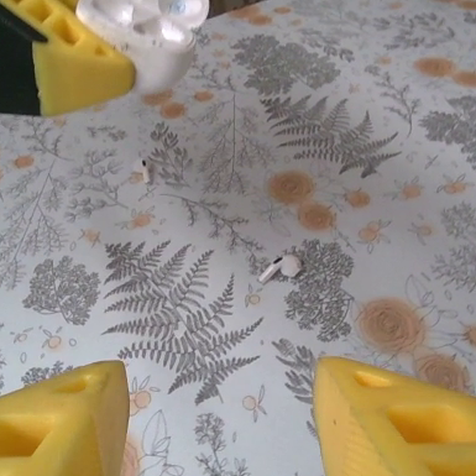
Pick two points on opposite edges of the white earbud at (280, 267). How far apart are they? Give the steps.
True size ~ 2.7 cm
Opposite edges: (263, 271), (301, 264)
Apparent size = sqrt((301 - 263)**2 + (271 - 264)**2) = 39 px
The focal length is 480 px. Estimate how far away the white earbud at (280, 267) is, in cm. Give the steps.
Depth = focal length * true size / apparent size = 480 * 2.7 / 39 = 33.2 cm
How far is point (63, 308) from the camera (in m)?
0.358
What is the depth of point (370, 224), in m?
0.376
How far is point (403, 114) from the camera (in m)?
0.467
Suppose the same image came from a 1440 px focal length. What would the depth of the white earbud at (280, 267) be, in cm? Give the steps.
Depth = focal length * true size / apparent size = 1440 * 2.7 / 39 = 99.7 cm
